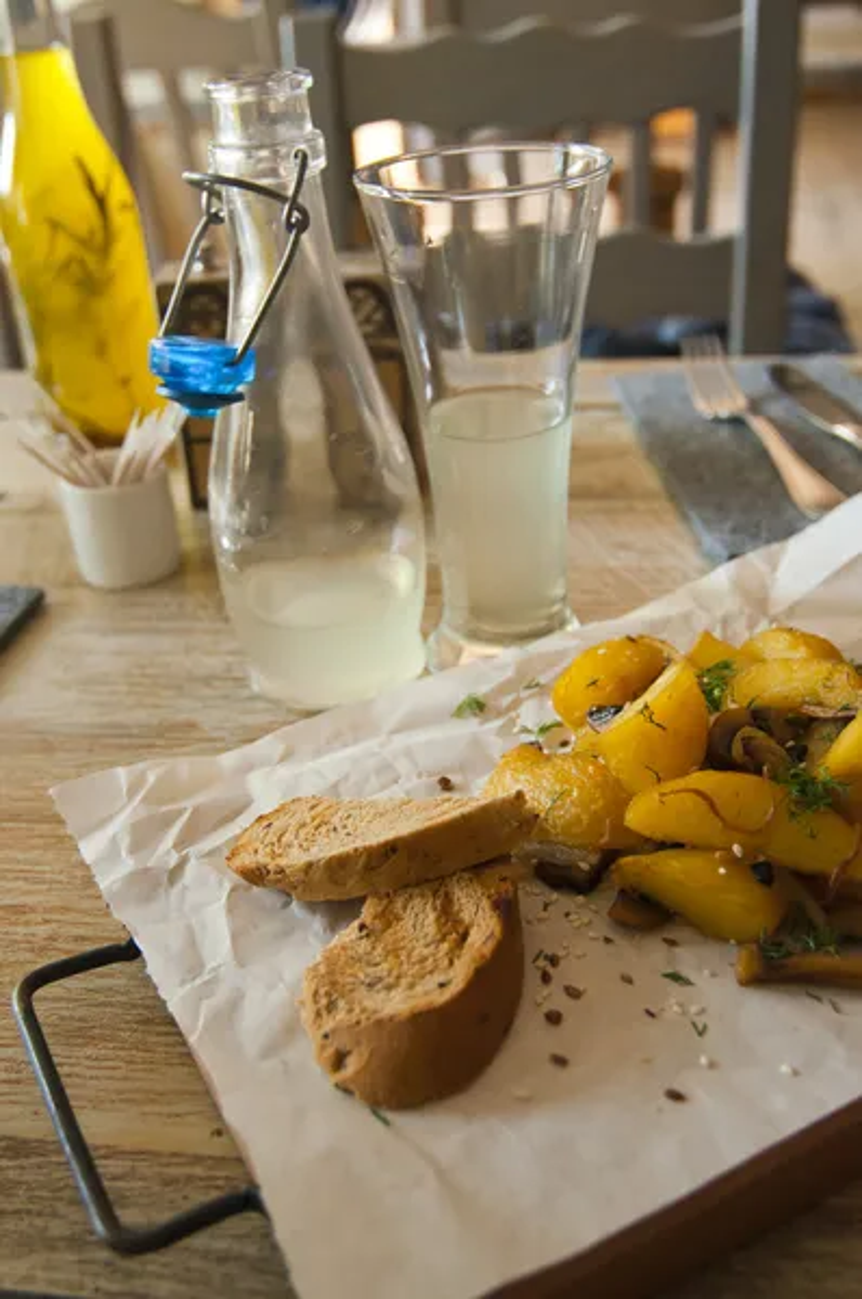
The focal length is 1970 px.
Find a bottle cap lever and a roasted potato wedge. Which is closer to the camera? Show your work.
Bottle cap lever: pixel (206, 356), depth ≈ 53.6 cm
Roasted potato wedge: pixel (707, 890), depth ≈ 48.3 cm
Depths: 48.3 < 53.6
Answer: roasted potato wedge
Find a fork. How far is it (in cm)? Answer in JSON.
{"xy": [737, 405], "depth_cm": 77.9}
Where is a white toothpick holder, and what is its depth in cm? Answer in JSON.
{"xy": [122, 529], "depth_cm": 68.6}
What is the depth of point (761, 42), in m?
0.890
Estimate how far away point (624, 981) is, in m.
0.477
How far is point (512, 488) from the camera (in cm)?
60.2
